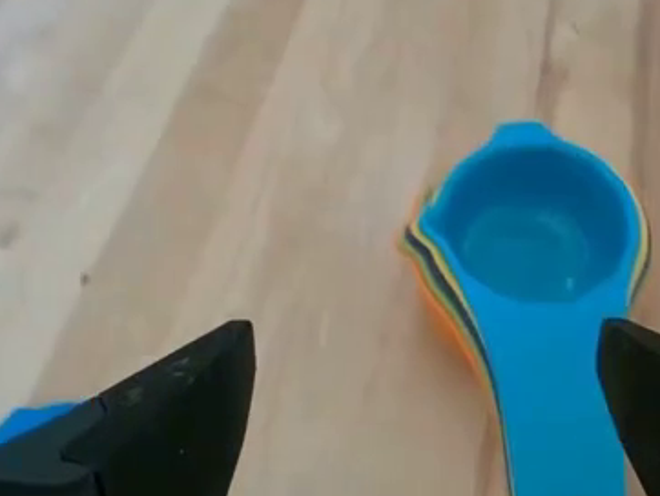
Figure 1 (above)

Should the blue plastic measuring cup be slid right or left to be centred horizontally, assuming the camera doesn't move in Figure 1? Left.
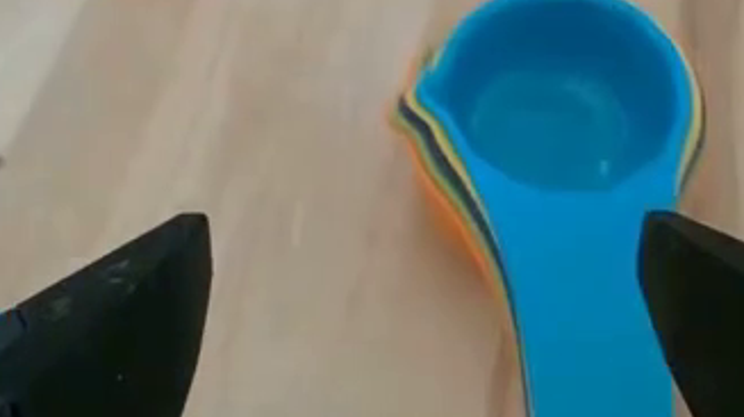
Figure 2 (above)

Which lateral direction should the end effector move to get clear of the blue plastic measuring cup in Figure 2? Left.
